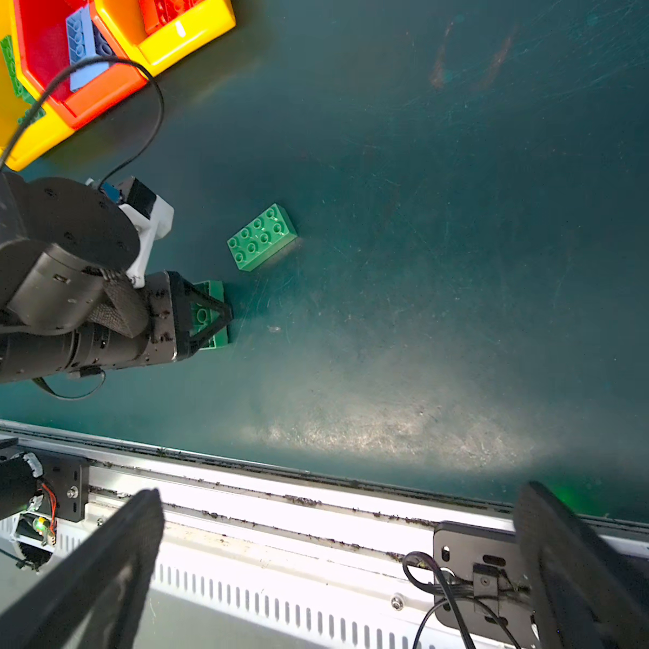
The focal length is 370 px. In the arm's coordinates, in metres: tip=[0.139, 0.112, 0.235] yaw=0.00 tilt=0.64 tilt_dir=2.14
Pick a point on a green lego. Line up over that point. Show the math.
Green lego: at (260, 239)
Going straight down, the gripper lands at: (420, 384)
Gap right in the image: about -0.141 m
Gap up in the image: about 0.121 m
Image right, in the arm's axes = (cos(yaw), sin(yaw)) = (cos(0.00), sin(0.00)) = (1.000, 0.000)
Image up, in the arm's axes = (-sin(yaw), cos(yaw)) = (0.000, 1.000)
Move = gap right * image right + gap up * image up = -0.141 * (1.000, 0.000) + 0.121 * (0.000, 1.000) = (-0.141, 0.121) m
New position = tip + move = (0.139, 0.112) + (-0.141, 0.121) = (-0.002, 0.233) m
Distance to move = sqrt((-0.141)^2 + 0.121^2) = 0.186 m
Lined up already (within 0.02 m)? 0.186 >= 0.02, so no
